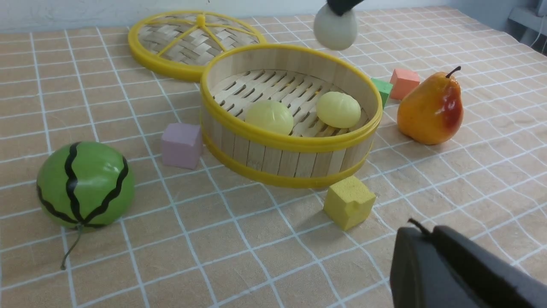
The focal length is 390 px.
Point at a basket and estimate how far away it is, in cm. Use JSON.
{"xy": [290, 141], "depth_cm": 39.2}
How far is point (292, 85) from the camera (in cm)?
55.6
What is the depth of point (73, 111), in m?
0.481
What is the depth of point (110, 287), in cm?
31.2
